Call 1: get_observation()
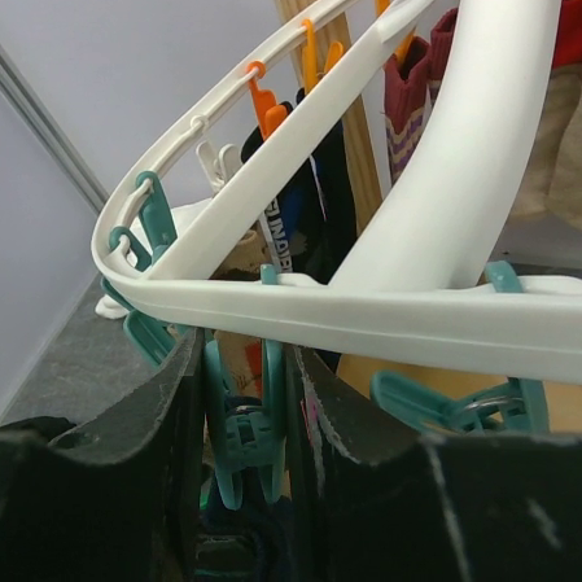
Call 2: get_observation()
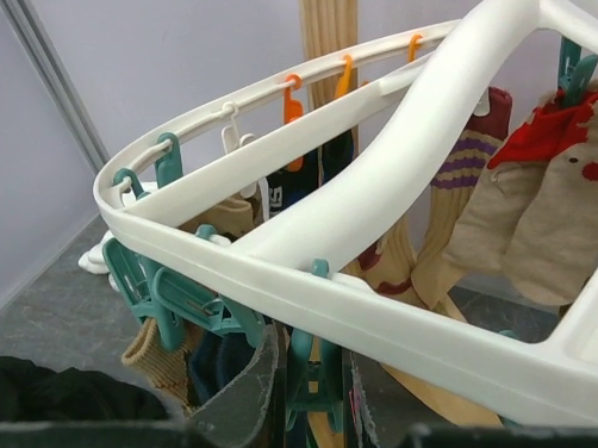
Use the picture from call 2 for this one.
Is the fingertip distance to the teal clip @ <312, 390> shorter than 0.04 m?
yep
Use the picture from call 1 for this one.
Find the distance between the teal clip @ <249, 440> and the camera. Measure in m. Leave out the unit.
0.138
